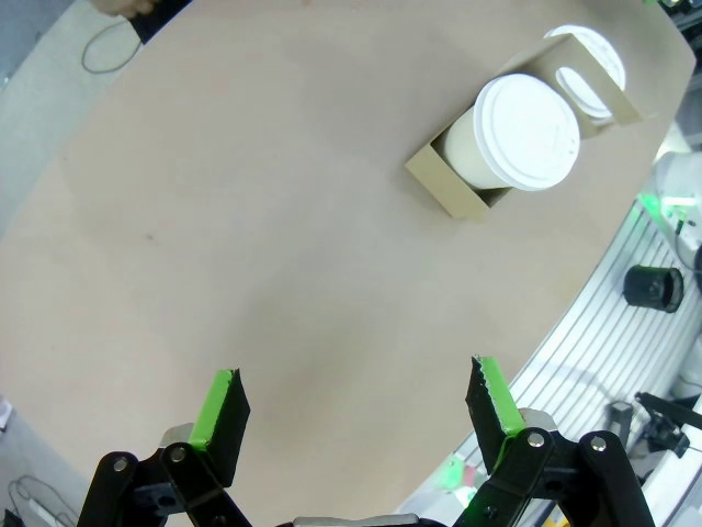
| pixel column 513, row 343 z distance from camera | 45.1 centimetres |
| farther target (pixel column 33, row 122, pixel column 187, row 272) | pixel column 33, row 122 |
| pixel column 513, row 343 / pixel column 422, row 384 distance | 12.4 centimetres |
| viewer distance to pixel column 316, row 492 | 42.9 centimetres |
